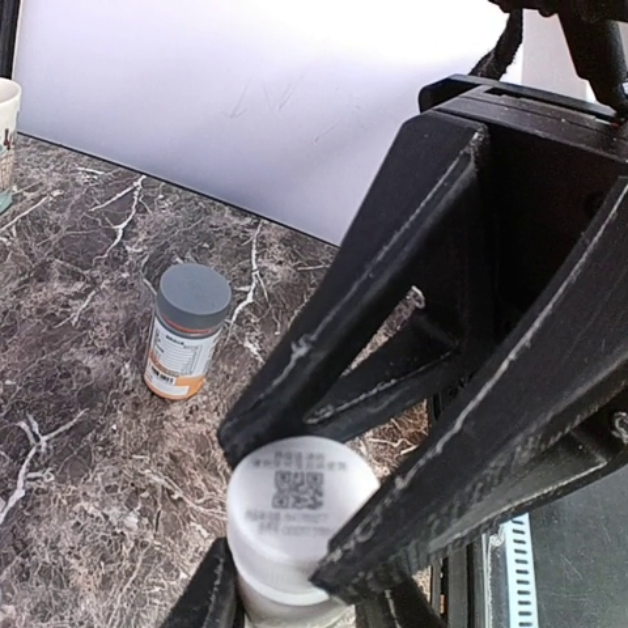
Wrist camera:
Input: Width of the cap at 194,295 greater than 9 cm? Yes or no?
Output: No
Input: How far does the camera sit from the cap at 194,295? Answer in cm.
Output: 30.1 cm from the camera.
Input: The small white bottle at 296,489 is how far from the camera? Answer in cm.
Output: About 7.1 cm.
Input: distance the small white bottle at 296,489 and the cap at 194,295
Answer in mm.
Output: Approximately 244 mm.
